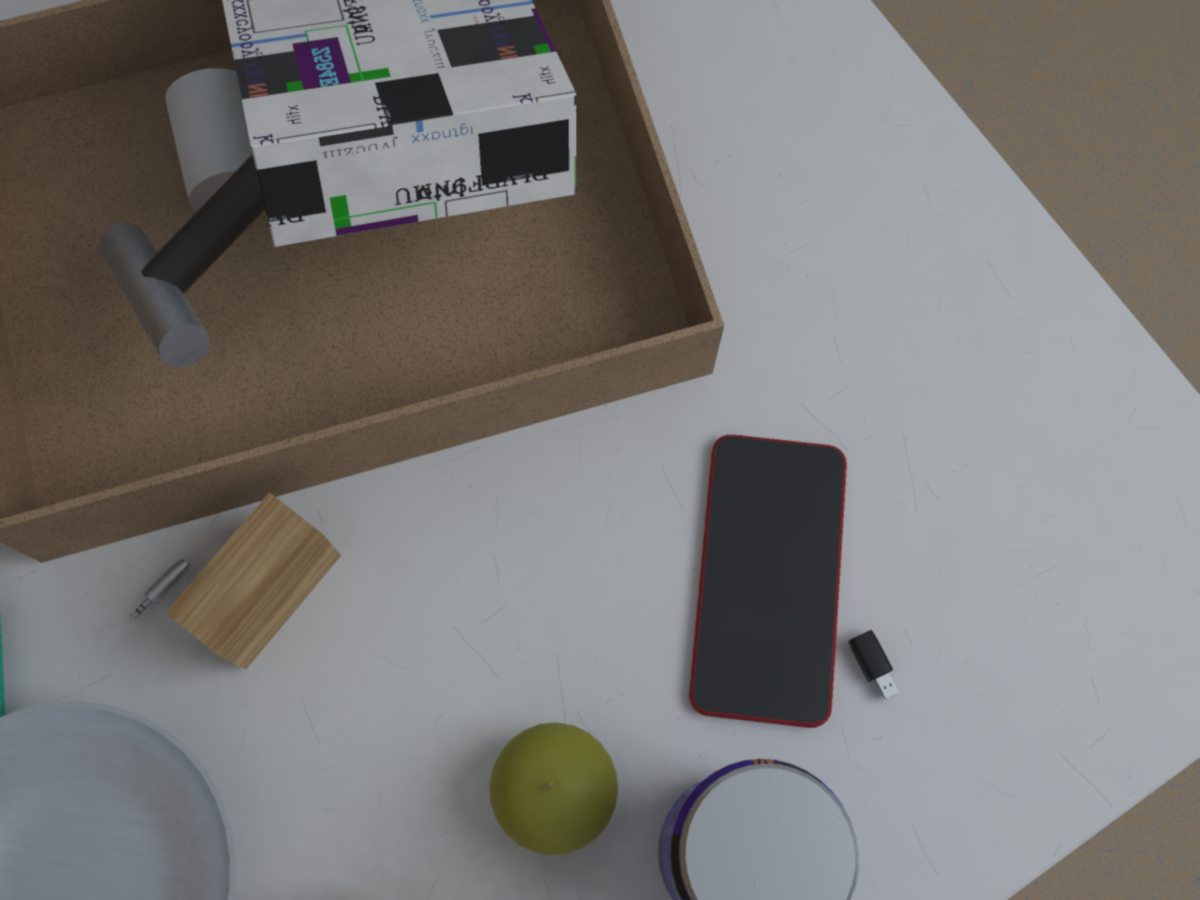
Operator: From the camera, how far is the phone @ (769, 582)? I need it in mm.
Robot: 732
Operator: Next: the surface at (757, 872) or the plug @ (873, 662), which is closer to the camera?
Robot: surface at (757, 872)
Operator: How far from the camera would you say the surface at (695, 642) is? I need it in mm.
Robot: 723
Operator: Estimate depth: the surface at (319, 11). I need it in mm.
Robot: 673
